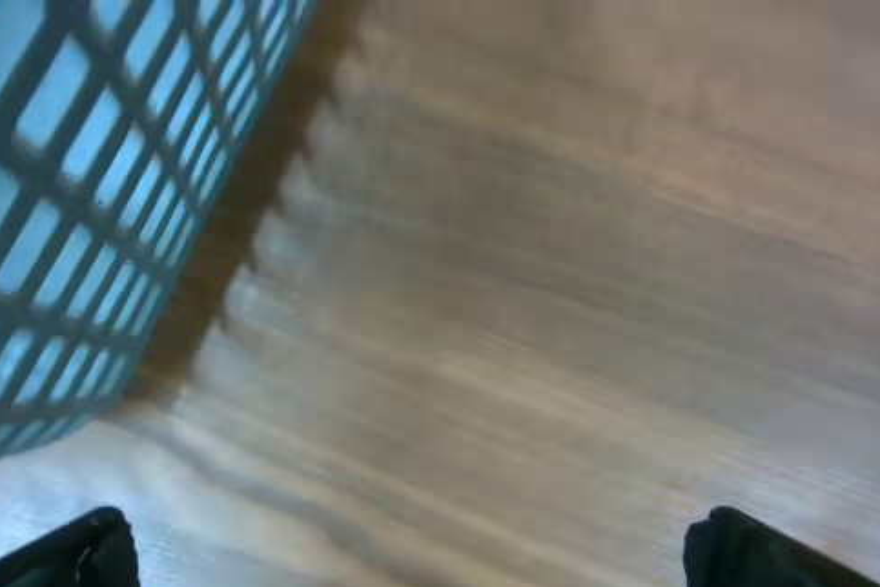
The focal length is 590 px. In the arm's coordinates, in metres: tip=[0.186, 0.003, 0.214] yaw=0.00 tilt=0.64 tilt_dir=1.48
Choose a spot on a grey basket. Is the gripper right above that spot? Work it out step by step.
Grey basket: at (44, 119)
Going straight down, the gripper lands at: (390, 468)
Error right in the image ≈ -0.093 m
Error up in the image ≈ 0.095 m
Image right, in the arm's axes = (cos(yaw), sin(yaw)) = (cos(0.00), sin(0.00)) = (1.000, 0.000)
Image up, in the arm's axes = (-sin(yaw), cos(yaw)) = (0.000, 1.000)
Move = error right × image right + error up × image up = -0.093 × (1.000, 0.000) + 0.095 × (0.000, 1.000) = (-0.093, 0.095) m
New position = tip + move = (0.186, 0.003) + (-0.093, 0.095) = (0.093, 0.098) m
Distance to move = √((-0.093)² + 0.095²) = 0.133 m
Lined up (within 0.02 m)? 0.133 ≥ 0.02, so no
